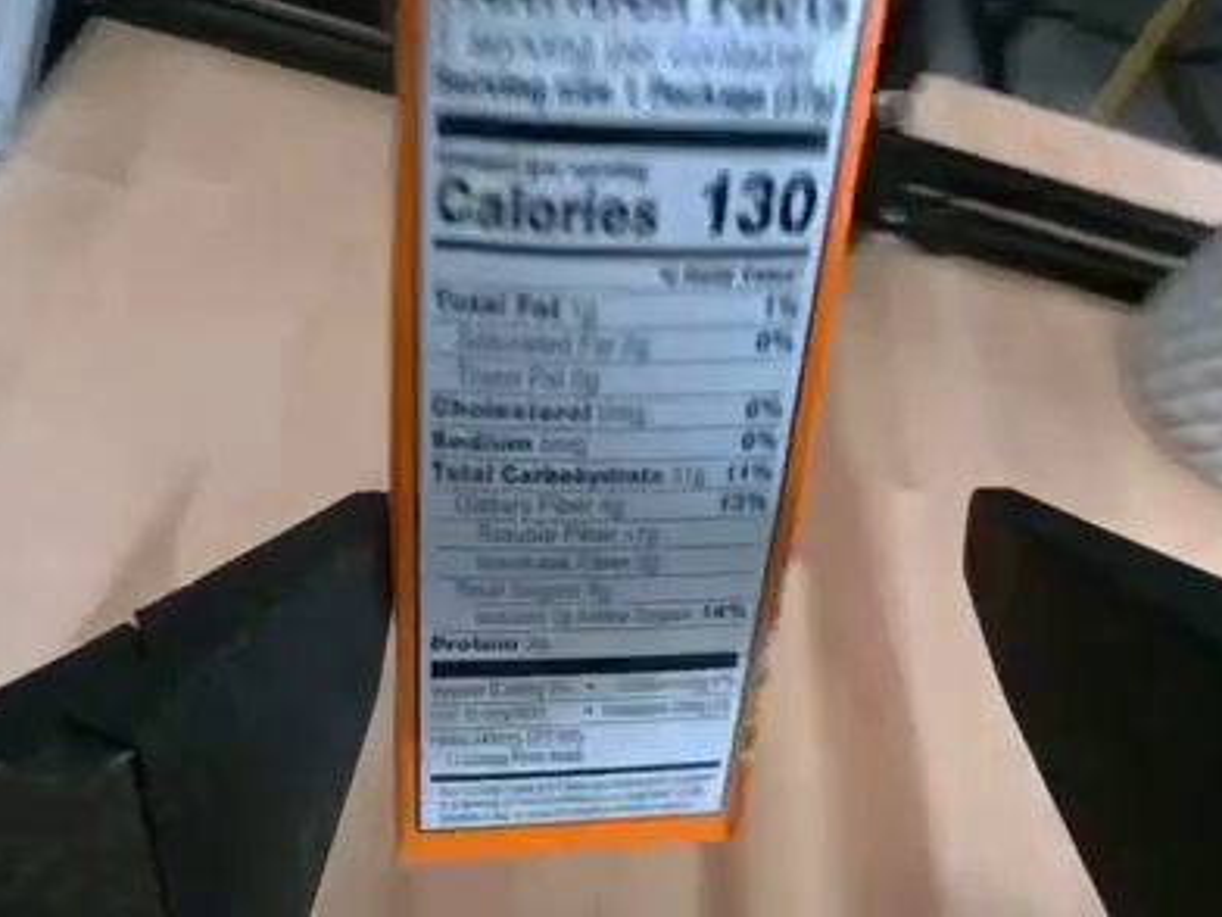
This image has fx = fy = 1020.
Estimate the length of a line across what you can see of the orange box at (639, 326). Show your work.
Actual size ≈ 4.0 cm
Edge pixels: (394, 323), (830, 330)
Apparent size = sqrt((830 - 394)^2 + (330 - 323)^2) = 436 px
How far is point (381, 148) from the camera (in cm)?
48.8
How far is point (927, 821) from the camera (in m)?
0.356
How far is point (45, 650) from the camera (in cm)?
30.7
